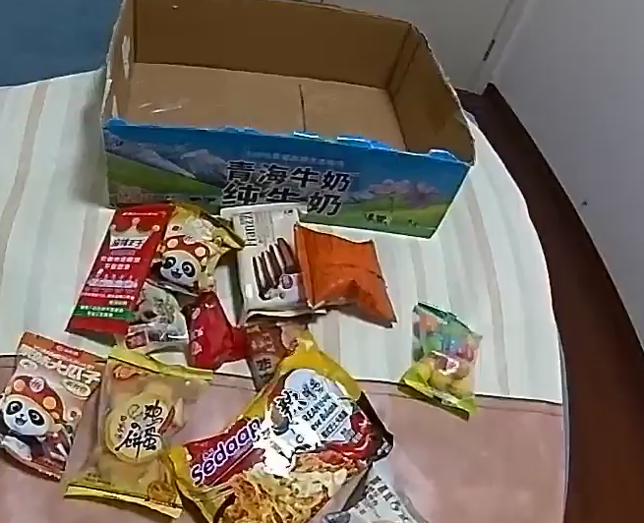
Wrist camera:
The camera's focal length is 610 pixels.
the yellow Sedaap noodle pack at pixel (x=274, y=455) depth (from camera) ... 0.410 meters
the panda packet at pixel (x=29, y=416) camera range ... 0.382 meters
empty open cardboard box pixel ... (x=285, y=171)
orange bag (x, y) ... (x=344, y=269)
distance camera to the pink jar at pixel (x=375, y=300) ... no pink jar visible
